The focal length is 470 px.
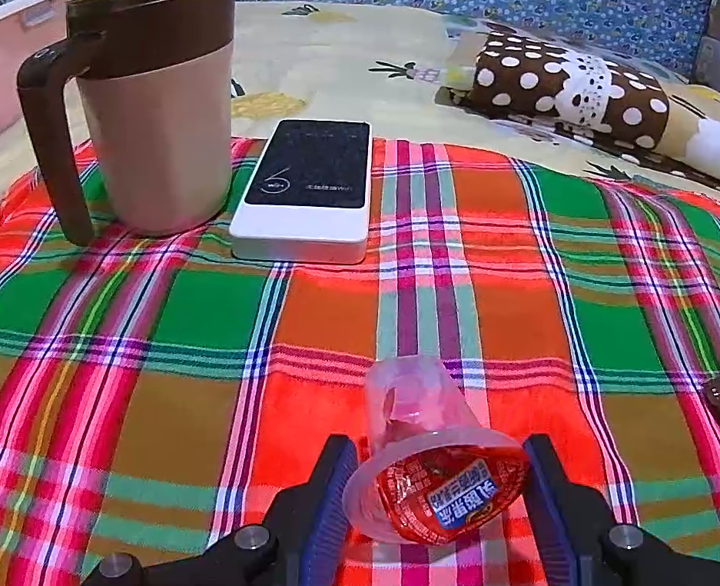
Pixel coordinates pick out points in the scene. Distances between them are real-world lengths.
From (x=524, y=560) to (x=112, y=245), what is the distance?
23.8 cm

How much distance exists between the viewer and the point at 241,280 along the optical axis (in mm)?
211

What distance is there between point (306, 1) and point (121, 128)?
3.633 ft

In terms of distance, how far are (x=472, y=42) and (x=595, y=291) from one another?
58.9 centimetres

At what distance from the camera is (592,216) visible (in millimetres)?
255

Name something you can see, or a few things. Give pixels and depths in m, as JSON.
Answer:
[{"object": "cup", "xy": [432, 470], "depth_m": 0.106}]

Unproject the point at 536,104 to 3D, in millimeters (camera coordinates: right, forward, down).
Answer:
(230, 577, -260)

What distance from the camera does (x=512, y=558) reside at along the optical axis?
0.126 metres

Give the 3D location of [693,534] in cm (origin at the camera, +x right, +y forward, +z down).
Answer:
(12.1, 12.7, 9.0)

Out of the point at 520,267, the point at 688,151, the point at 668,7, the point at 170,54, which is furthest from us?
the point at 668,7

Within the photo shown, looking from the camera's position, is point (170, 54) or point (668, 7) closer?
point (170, 54)

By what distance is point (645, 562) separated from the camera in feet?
0.194

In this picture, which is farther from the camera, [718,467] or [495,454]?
[718,467]

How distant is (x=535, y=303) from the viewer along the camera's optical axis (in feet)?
0.678

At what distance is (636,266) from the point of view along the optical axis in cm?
23.2

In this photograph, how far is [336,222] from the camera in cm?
23.3

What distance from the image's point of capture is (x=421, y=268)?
0.224 metres

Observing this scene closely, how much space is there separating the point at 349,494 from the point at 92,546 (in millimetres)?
95
